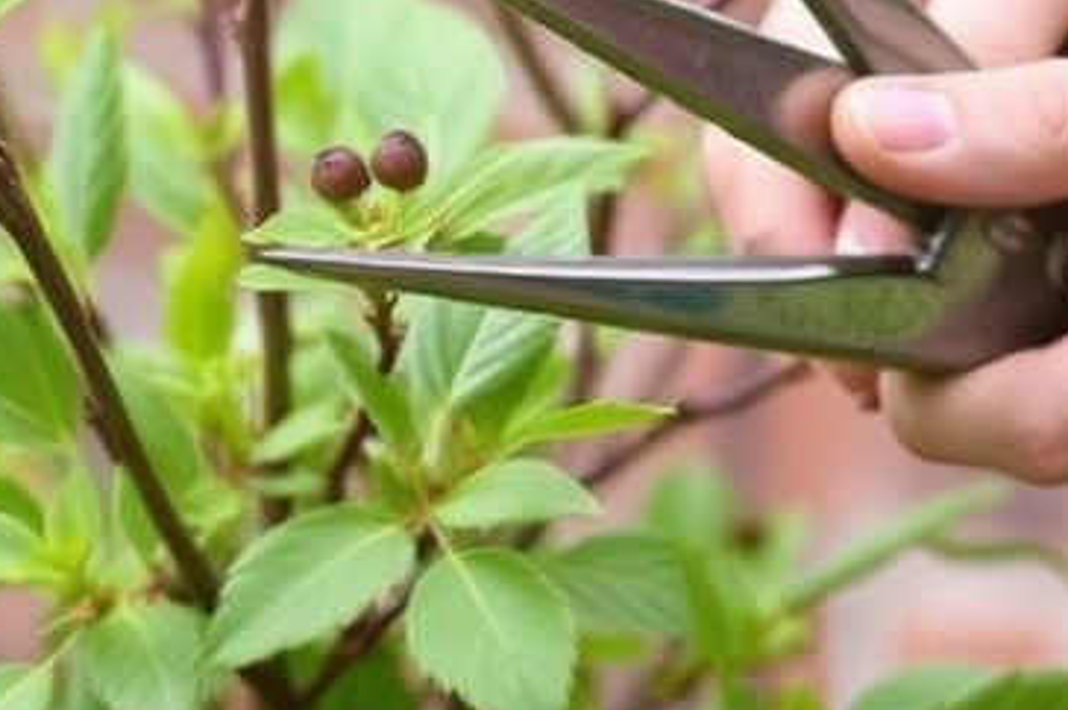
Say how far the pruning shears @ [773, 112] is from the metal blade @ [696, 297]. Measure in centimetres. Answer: 3.7
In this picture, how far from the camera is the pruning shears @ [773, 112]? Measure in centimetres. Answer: 71.0
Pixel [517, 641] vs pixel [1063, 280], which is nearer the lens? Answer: pixel [517, 641]
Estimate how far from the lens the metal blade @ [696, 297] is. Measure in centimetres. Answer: 68.6
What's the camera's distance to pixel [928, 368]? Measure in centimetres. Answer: 73.8
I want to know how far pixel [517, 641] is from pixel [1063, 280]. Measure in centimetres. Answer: 14.7
